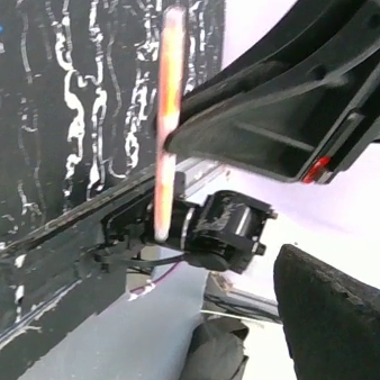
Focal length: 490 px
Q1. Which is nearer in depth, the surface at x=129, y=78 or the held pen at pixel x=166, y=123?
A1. The held pen at pixel x=166, y=123

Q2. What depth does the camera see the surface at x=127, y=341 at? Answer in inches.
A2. 25.0 inches

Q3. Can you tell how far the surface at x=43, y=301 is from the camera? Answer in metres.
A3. 0.450 metres

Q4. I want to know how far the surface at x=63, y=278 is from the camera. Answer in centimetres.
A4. 47.4 centimetres

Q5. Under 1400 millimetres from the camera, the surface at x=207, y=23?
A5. Yes

